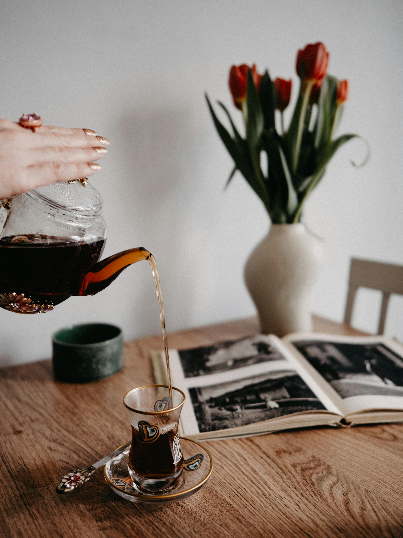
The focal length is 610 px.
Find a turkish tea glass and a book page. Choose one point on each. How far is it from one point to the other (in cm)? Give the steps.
Turkish tea glass: pixel (154, 436), depth ≈ 57.8 cm
Book page: pixel (240, 384), depth ≈ 76.8 cm
Gap in the image plane ≈ 9.3 cm
Depth gap = 76.8 − 57.8 = 19.0 cm
Total distance = √(gap in the image plane² + depth gap²) = √(9.3² + 19.0²) = 21.2 cm
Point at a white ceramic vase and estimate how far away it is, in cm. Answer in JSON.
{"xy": [284, 278], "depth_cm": 92.4}
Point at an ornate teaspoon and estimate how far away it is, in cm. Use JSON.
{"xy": [86, 472], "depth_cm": 59.7}
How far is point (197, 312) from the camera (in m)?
1.082
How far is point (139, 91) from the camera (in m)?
0.926
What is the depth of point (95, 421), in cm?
71.4
